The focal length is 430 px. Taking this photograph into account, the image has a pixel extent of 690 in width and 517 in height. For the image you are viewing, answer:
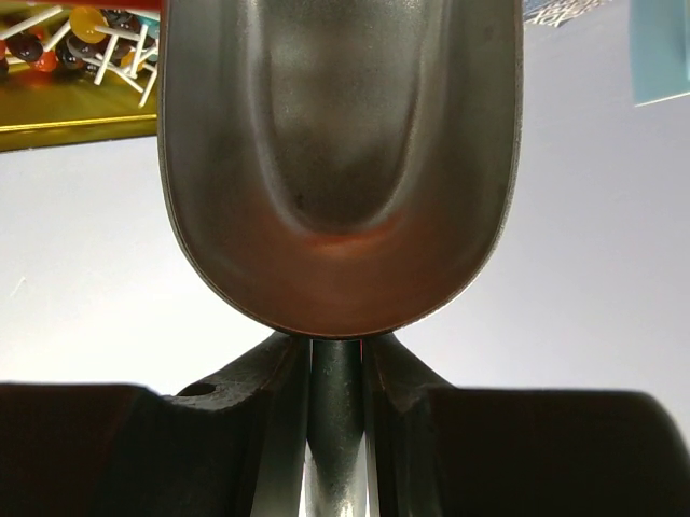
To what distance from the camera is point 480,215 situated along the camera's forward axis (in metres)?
0.11

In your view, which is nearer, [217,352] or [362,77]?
[362,77]

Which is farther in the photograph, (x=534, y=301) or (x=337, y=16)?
(x=534, y=301)

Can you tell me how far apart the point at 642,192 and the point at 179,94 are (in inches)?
18.64

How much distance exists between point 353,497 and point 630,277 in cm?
46.5

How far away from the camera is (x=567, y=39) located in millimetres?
445

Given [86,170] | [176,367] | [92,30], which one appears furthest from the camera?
[176,367]

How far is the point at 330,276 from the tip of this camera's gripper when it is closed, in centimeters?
3.3

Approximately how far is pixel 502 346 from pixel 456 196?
1.774 ft

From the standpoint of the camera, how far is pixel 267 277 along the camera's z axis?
0.11 metres

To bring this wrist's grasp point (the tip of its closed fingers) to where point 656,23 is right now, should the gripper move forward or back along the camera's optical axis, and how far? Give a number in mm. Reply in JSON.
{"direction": "forward", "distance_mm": 135}

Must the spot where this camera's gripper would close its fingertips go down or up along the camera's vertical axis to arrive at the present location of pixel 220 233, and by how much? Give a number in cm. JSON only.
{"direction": "up", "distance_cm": 2.5}

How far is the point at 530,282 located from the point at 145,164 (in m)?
0.53

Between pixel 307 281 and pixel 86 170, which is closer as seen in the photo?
pixel 307 281

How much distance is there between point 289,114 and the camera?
4.74 inches

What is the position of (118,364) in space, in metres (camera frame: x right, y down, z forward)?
(-0.300, 0.138, 0.535)

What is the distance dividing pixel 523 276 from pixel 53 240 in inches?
22.72

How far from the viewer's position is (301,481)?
9.7cm

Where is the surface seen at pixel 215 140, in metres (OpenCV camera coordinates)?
(-0.036, -0.031, 0.111)

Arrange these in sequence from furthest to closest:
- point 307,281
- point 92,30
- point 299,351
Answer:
1. point 92,30
2. point 307,281
3. point 299,351

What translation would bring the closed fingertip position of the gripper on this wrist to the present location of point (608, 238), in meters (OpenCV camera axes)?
(0.288, -0.038, 0.316)

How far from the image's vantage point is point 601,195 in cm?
46.0

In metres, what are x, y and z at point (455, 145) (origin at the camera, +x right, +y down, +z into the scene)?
(0.027, -0.030, 0.113)

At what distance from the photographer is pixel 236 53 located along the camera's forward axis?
0.366ft

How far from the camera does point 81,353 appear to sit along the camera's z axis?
1.670 ft

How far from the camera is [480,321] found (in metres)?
0.62

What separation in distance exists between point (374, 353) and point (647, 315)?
0.48 m
